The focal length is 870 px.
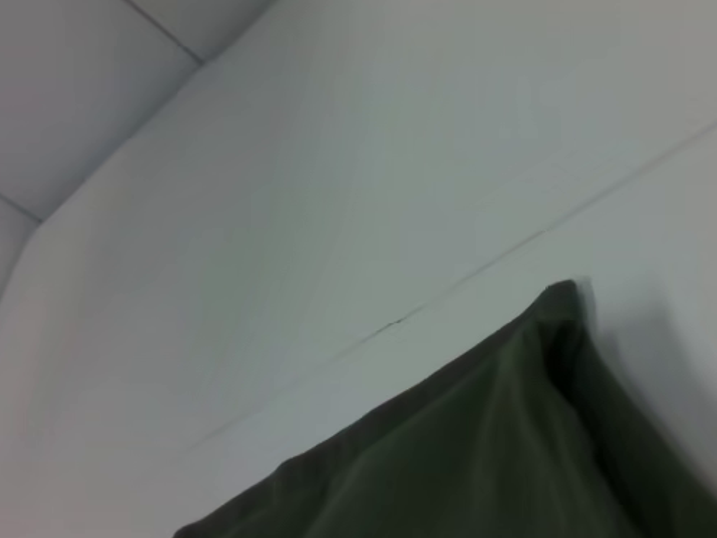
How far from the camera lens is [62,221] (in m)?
1.14

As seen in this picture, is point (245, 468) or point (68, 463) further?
point (68, 463)

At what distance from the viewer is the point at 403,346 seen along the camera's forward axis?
0.41 m

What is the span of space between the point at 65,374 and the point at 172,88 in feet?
1.34

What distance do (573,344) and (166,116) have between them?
2.586 feet

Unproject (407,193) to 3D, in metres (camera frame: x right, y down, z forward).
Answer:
(0.028, -0.042, 0.492)

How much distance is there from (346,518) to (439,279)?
122mm

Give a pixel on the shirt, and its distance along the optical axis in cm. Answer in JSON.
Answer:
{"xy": [507, 489], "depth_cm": 30.8}

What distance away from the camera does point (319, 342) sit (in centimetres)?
47.2

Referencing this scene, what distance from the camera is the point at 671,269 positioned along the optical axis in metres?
0.31

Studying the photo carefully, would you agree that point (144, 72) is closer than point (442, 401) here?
No

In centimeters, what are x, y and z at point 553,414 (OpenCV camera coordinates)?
(6.9, 5.2, 30.9)

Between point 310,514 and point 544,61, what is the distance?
0.26 meters

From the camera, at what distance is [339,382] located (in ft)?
1.43

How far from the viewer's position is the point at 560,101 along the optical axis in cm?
42.8

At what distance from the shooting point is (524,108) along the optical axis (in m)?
0.45

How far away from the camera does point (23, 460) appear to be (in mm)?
738
